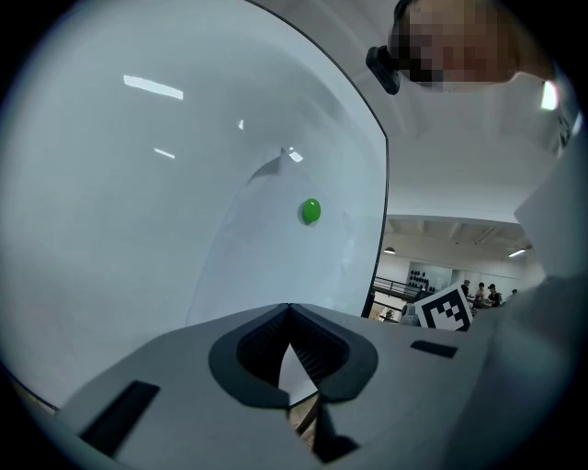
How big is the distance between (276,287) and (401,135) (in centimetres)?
313.2

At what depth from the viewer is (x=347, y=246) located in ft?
0.80

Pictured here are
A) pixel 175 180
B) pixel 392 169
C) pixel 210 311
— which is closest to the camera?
pixel 175 180

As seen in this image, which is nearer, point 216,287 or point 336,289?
point 216,287

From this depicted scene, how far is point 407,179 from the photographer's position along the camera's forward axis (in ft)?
6.14

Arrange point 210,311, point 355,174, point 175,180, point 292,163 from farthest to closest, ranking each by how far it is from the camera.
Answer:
point 355,174, point 292,163, point 210,311, point 175,180

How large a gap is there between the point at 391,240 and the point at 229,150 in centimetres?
689.6

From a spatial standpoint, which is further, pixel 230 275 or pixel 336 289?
pixel 336 289

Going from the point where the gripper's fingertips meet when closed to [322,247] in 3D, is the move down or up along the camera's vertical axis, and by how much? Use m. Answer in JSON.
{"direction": "up", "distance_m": 0.035}

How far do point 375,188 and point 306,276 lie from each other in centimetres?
28.9

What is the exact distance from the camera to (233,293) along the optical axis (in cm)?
12.5

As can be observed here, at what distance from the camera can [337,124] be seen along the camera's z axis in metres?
0.20

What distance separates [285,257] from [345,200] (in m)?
0.15

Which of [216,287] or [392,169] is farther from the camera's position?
[392,169]

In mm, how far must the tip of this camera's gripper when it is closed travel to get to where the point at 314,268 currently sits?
86

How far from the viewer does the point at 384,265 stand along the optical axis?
5655mm

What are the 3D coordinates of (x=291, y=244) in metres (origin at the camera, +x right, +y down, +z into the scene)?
(-0.002, 0.012, 0.164)

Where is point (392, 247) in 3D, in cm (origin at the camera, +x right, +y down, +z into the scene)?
(434.7, 54.6, 532.2)

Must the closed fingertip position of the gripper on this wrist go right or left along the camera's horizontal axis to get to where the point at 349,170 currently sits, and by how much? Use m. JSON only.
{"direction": "right", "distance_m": 0.095}

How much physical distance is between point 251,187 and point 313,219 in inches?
3.37

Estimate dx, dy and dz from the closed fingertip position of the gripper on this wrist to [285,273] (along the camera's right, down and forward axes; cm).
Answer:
(-1.8, -0.8, 5.2)

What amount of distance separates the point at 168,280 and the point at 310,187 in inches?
7.23

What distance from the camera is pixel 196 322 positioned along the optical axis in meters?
0.10

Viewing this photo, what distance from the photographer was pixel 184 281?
97 mm

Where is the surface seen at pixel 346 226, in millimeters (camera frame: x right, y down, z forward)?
(94, -16, 236)

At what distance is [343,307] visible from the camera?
26.1 cm

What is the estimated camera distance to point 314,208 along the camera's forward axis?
17.2 centimetres
